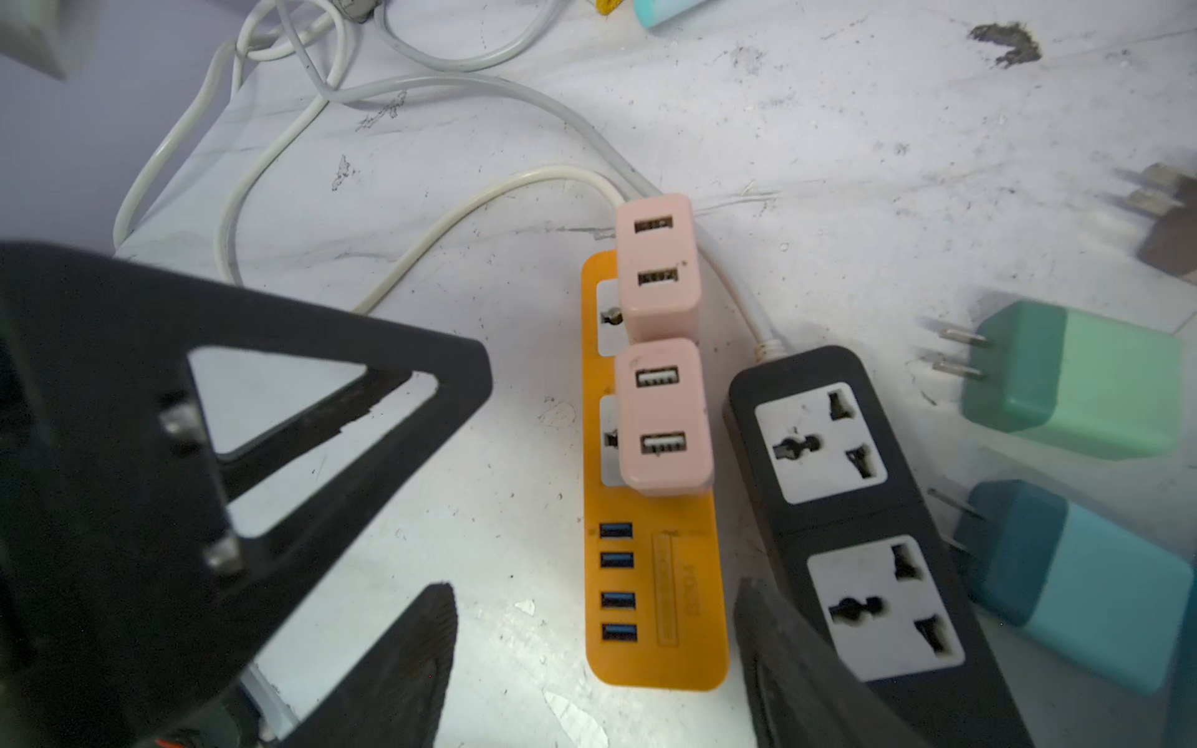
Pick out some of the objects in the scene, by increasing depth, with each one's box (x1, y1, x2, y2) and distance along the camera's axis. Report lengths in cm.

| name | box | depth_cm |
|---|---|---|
| pink USB charger | [614, 338, 714, 496] | 11.8 |
| pink USB charger | [616, 194, 702, 343] | 13.0 |
| black power strip | [725, 347, 1032, 748] | 13.9 |
| yellow object | [581, 251, 729, 690] | 14.6 |
| white cable | [353, 165, 625, 314] | 23.4 |
| white cable | [374, 0, 569, 72] | 29.0 |
| white cable | [213, 0, 350, 285] | 31.3 |
| white cable | [112, 41, 234, 250] | 36.2 |

